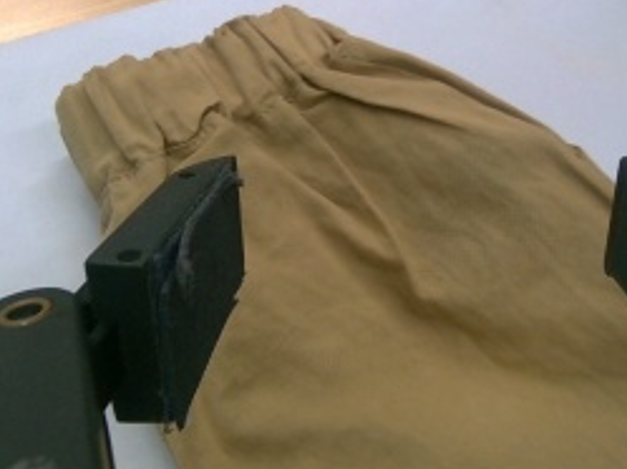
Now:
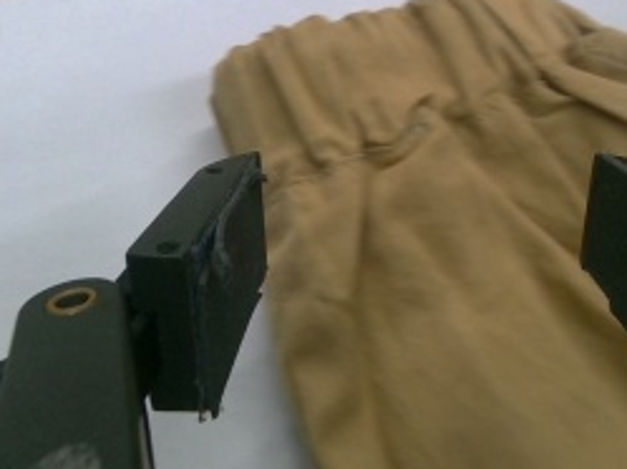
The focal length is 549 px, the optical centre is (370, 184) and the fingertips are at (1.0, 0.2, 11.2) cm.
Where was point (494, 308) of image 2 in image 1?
[283, 256]
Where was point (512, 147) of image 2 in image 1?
[290, 134]
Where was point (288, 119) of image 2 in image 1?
[107, 134]
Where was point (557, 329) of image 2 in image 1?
[339, 267]
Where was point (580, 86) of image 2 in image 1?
[330, 82]
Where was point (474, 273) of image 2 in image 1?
[263, 230]
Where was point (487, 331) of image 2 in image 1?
[280, 274]
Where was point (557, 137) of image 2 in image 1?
[323, 122]
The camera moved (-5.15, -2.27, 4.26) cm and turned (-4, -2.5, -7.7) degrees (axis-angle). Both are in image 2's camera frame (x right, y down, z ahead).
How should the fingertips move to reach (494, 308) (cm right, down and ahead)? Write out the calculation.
Same point in image 1: (283, 256)
Lens distortion: small
Corrected for the turn = (283, 256) rotated by (4, 2.5, 7.7) degrees = (302, 207)
Shift in x = 302 - 494 = -192 px
Pixels from centre = 302 - 370 = -68 px
Depth = (focal length × move right - pixels from centre × move ahead) / shift = (549 × (-5.15) - (-68) × 4.26) / (-192) = (-2827.35 - (-289.68)) / (-192) = -2537.67 / (-192) = 13.2 cm
Right of the camera = (x - centre x) × depth / focal length = (494 - 370) × 13.2 / 549 = 3.0 cm
Down from the camera = (y - centre y) × depth / focal length = (308 - 184) × 13.2 / 549 = 3.0 cm
From the fingertips = (right, down, depth) - fingertips = (3.0, 3.0, 13.2) - (1.0, 0.2, 11.2) = (2.0, 2.8, 2.0) cm
If I closed now, would that point be between the fingertips? no
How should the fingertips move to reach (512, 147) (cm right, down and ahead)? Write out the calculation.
Same point in image 1: (290, 134)
Lens distortion: small
Corrected for the turn = (290, 134) rotated by (4, 2.5, 7.7) degrees = (324, 87)
Shift in x = 324 - 512 = -188 px
Pixels from centre = 324 - 370 = -46 px
Depth = (focal length × move right - pixels from centre × move ahead) / shift = (549 × (-5.15) - (-46) × 4.26) / (-188) = (-2827.35 - (-195.96)) / (-188) = -2631.39 / (-188) = 14.0 cm
Right of the camera = (x - centre x) × depth / focal length = (512 - 370) × 14.0 / 549 = 3.6 cm
Down from the camera = (y - centre y) × depth / focal length = (147 - 184) × 14.0 / 549 = -0.9 cm
From the fingertips = (right, down, depth) - fingertips = (3.6, -0.9, 14.0) - (1.0, 0.2, 11.2) = (2.6, -1.1, 2.8) cm
If I closed now, would that point be between the fingertips? no
